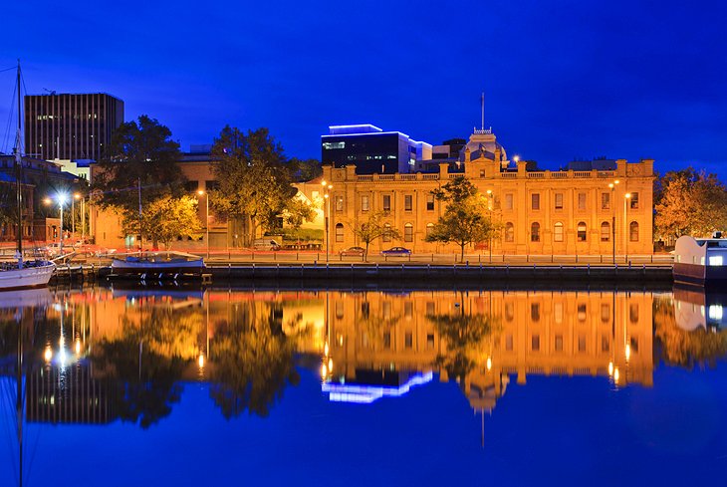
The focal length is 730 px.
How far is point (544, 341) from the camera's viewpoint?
33500mm

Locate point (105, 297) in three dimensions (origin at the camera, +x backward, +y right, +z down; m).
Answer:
(-53.59, -19.01, 3.96)

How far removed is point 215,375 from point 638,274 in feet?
157

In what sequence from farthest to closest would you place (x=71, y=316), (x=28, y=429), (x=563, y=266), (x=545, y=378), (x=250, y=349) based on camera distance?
(x=563, y=266) > (x=71, y=316) > (x=250, y=349) > (x=545, y=378) > (x=28, y=429)

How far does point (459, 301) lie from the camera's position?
165 ft

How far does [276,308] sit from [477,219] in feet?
105

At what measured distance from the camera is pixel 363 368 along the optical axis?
1068 inches

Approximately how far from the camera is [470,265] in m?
68.2

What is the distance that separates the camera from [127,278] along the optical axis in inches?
2630

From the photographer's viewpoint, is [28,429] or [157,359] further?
[157,359]

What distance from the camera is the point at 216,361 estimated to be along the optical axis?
28.7 metres

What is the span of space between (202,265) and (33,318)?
81.9 feet

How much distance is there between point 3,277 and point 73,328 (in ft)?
74.8

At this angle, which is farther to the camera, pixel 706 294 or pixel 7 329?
pixel 706 294

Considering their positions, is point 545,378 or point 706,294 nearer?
point 545,378

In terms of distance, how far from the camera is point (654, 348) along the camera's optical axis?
31.8m

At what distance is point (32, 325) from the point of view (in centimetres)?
3825

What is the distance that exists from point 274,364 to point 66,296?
32149mm

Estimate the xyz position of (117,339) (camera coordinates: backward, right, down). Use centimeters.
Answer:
(-3384, -1145, 444)

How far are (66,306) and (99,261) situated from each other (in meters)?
28.7

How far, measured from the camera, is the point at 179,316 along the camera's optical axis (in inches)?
1660

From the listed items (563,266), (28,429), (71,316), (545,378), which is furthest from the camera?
(563,266)

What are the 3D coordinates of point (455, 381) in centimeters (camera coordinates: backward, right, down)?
(-2491, 315, 473)
